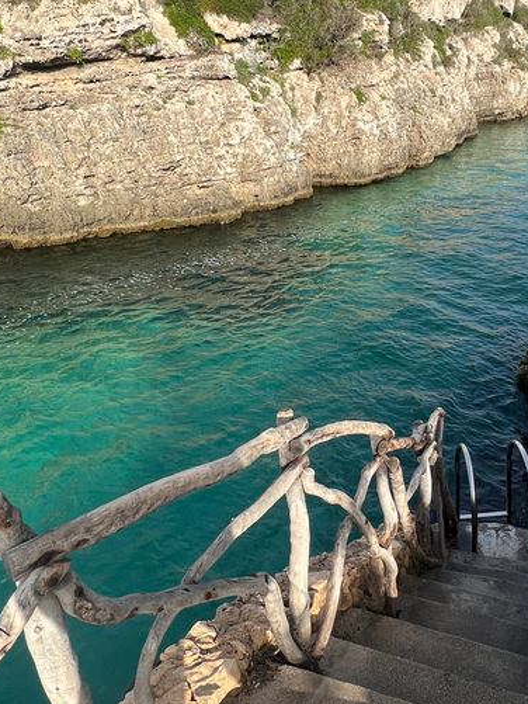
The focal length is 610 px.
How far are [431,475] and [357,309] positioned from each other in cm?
930

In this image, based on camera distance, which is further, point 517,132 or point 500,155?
point 517,132

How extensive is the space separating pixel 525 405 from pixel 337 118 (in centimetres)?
2000

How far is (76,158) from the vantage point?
23.1 m

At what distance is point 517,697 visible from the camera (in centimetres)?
478

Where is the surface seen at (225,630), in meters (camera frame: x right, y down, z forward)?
(-0.24, 2.18, 5.16)

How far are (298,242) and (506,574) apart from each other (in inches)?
625

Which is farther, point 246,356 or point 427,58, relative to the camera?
point 427,58

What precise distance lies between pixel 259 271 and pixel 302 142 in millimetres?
10331

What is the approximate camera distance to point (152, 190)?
2395 cm

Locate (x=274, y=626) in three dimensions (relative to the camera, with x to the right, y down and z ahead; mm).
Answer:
(134, 1973, 4665)

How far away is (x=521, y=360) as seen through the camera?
44.7 feet

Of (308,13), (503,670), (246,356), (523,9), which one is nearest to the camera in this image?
(503,670)

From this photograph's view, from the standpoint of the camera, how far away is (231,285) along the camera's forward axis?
1865 centimetres

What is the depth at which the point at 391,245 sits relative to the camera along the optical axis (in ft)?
69.7

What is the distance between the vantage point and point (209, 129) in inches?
958

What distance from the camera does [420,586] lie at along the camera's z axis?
723cm

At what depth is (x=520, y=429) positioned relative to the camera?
11564 millimetres

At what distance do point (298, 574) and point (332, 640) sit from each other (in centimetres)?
125

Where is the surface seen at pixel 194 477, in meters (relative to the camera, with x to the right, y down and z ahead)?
(-0.33, 0.65, 3.42)

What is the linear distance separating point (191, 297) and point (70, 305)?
3240 mm

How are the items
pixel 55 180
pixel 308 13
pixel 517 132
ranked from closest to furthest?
pixel 55 180 → pixel 308 13 → pixel 517 132

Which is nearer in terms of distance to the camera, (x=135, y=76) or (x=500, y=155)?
(x=135, y=76)
